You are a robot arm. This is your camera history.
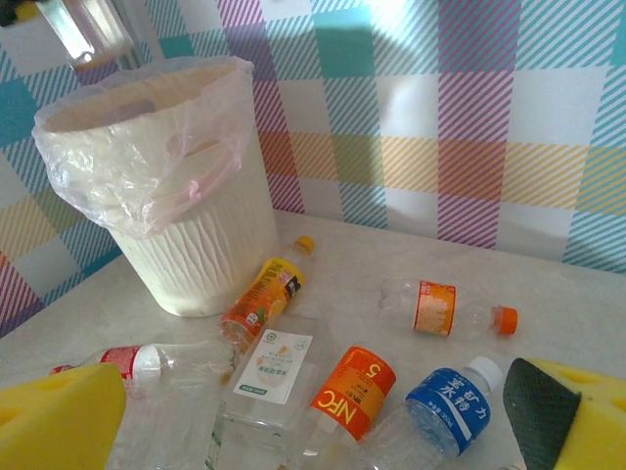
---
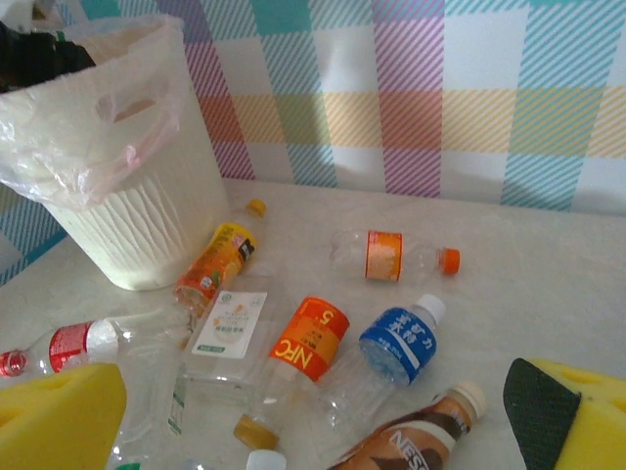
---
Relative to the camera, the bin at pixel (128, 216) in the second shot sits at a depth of 46.8 cm.
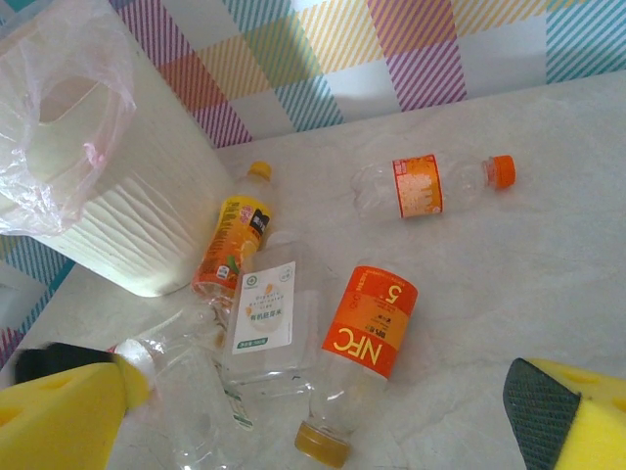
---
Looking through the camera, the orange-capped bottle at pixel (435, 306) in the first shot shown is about 43.9 cm away.
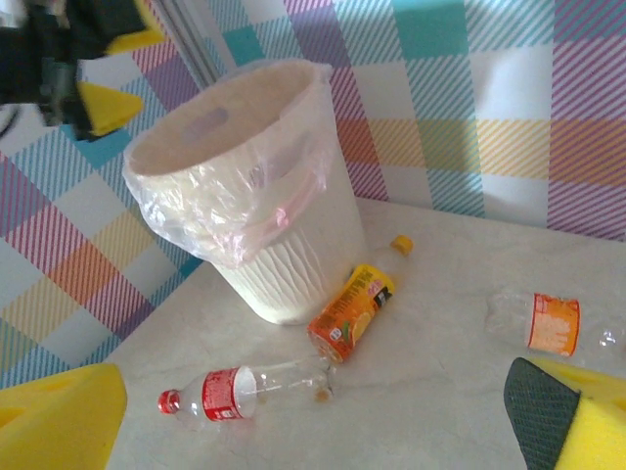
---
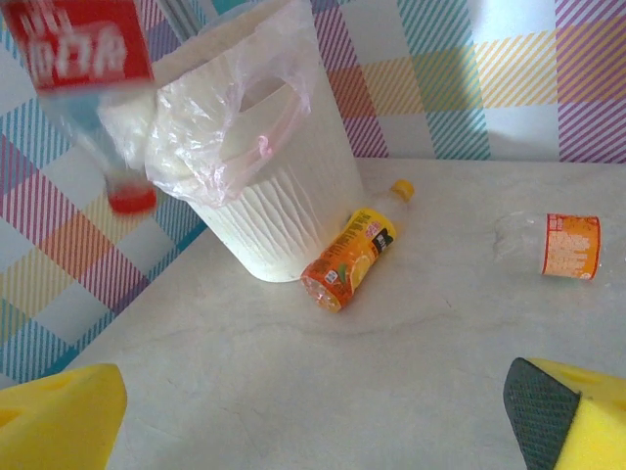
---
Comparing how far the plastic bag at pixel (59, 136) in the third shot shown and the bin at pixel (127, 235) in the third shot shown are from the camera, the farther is the bin.
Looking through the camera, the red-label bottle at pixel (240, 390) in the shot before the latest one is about 46.4 cm away.
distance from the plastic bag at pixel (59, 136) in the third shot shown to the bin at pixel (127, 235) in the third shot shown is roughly 13.1 cm
